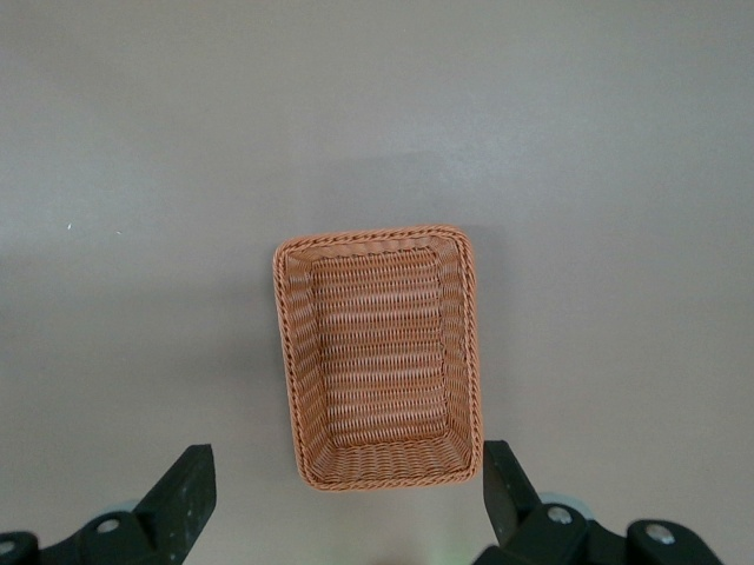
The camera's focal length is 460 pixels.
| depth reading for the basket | 62.2 cm |
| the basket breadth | 24.1 cm |
